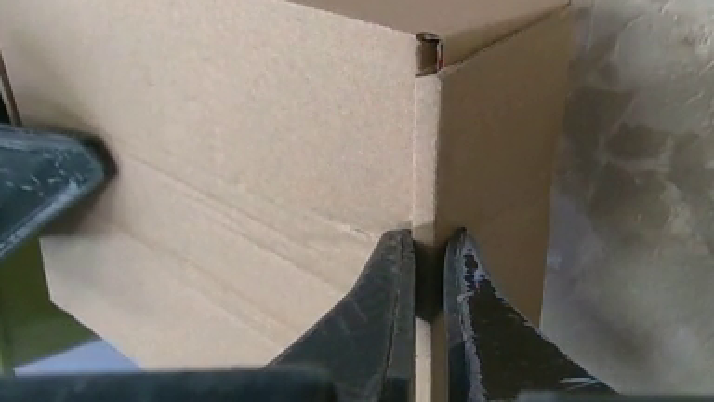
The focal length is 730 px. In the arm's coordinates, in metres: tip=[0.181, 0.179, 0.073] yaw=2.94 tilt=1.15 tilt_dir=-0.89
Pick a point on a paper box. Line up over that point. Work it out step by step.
Paper box: at (294, 101)
Going straight down, the gripper lands at: (517, 229)
Offset right in the image ≈ -0.021 m
Offset up in the image ≈ 0.028 m
Image right, in the arm's axes = (cos(yaw), sin(yaw)) = (cos(2.94), sin(2.94)) = (-0.980, 0.200)
Image up, in the arm's axes = (-sin(yaw), cos(yaw)) = (-0.200, -0.980)
Move = offset right · image right + offset up · image up = -0.021 · (-0.980, 0.200) + 0.028 · (-0.200, -0.980) = (0.015, -0.032) m
Target = tip + move = (0.181, 0.179) + (0.015, -0.032) = (0.196, 0.147) m
Distance to move = √(0.015² + (-0.032)²) = 0.035 m
Lined up before the move (within 0.02 m)? 0.035 ≥ 0.02, so no
